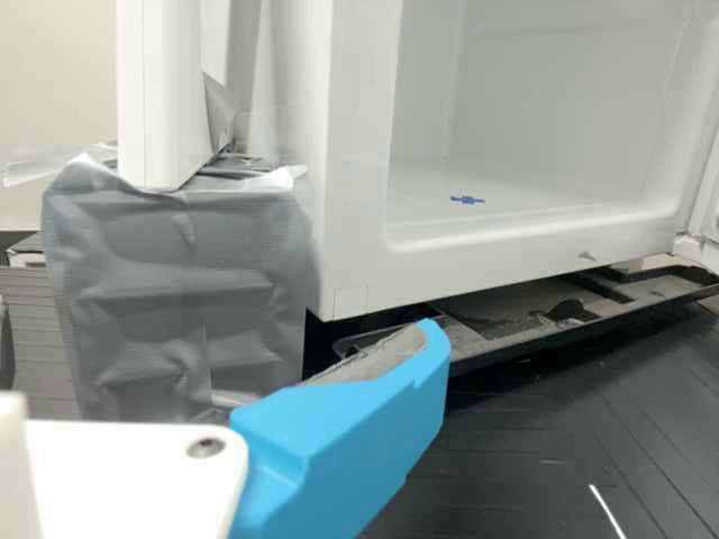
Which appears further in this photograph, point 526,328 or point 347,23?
point 526,328

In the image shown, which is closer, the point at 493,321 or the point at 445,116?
the point at 493,321

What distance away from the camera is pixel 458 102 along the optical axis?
536 mm

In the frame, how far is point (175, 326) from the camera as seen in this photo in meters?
0.20

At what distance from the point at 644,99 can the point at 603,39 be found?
0.205 ft

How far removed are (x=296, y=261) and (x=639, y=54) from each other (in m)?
0.34

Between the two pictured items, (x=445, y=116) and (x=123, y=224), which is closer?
(x=123, y=224)

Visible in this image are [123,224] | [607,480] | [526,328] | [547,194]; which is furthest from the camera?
[547,194]

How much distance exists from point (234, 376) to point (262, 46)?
16.2cm

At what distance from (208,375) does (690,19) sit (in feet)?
1.28

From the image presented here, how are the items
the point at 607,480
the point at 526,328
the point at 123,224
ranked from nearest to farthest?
the point at 123,224, the point at 607,480, the point at 526,328

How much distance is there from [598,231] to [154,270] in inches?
10.97

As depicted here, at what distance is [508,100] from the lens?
0.48 m

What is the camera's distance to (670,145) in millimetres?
367

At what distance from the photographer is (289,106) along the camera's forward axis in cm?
22.9

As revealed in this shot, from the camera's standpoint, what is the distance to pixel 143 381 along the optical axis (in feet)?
0.66

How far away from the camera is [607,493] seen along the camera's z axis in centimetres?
19.8

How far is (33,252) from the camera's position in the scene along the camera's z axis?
417mm

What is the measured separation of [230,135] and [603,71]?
0.31m

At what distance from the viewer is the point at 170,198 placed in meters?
0.18

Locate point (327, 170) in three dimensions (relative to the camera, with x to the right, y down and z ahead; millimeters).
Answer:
(-16, -43, 211)

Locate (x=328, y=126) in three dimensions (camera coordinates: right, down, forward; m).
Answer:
(-0.015, -0.060, 0.206)

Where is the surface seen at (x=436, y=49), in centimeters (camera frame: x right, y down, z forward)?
(7.6, -23.0, 51.6)
